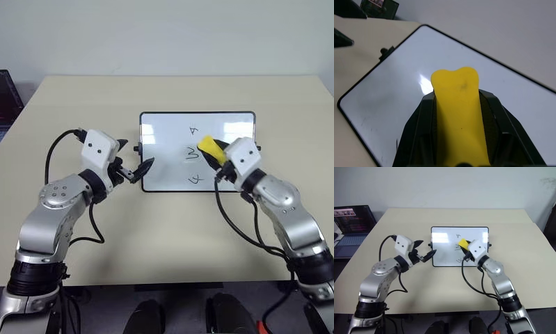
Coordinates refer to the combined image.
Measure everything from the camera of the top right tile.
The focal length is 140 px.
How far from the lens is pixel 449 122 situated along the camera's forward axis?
84 millimetres

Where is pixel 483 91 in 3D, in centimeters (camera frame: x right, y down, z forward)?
(2.9, 0.6, 9.8)

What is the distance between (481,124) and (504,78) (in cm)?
11.4

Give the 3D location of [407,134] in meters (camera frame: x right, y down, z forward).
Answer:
(-0.016, 0.023, 0.062)

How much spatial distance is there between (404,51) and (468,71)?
0.541 feet

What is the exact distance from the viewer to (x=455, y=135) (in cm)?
8.1

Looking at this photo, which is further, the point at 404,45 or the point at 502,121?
the point at 404,45

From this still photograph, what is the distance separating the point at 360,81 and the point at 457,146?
0.203 meters

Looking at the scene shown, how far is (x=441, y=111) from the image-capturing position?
0.288 ft

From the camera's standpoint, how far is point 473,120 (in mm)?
84

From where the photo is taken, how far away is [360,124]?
7.31 inches

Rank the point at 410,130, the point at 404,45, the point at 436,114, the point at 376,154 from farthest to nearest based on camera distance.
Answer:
1. the point at 404,45
2. the point at 376,154
3. the point at 436,114
4. the point at 410,130

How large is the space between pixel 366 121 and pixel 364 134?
1.6 cm

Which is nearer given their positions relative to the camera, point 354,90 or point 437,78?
point 437,78

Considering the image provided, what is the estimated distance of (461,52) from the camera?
211 millimetres

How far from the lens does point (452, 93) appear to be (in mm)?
92

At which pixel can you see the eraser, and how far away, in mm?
(459, 114), 86 mm

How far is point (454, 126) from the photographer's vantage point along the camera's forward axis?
8.3 centimetres
